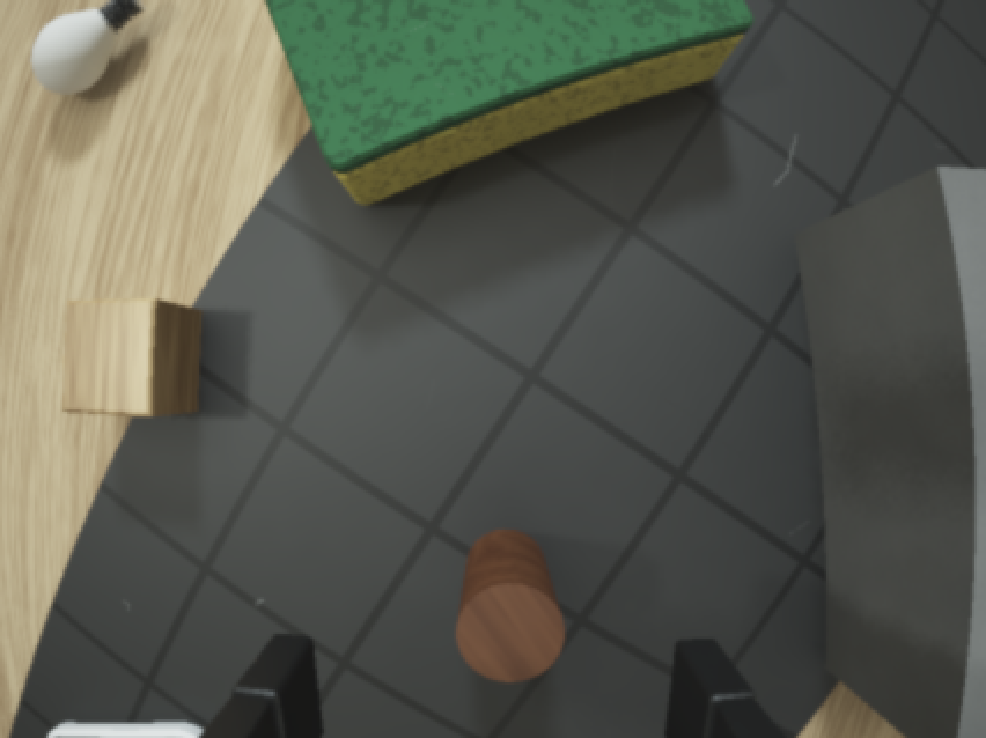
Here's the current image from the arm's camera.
the cube seen at x=130, y=357 alignment move from the tool axis = Left 0.09 meters, then up 0.07 meters
the sponge seen at x=482, y=72 alignment move from the tool axis = Left 0.00 meters, then up 0.13 meters
the bulb alignment move from the tool axis = Left 0.13 meters, then up 0.16 meters
the block seen at x=961, y=454 alignment move from the tool axis = Right 0.10 meters, then up 0.05 meters
